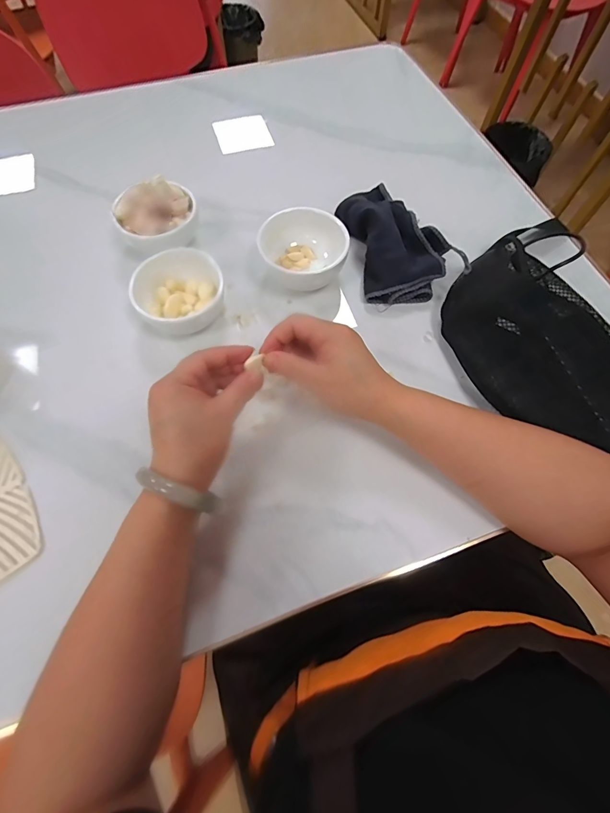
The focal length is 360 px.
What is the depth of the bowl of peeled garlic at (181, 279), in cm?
38.5
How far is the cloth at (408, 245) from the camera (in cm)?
41.8
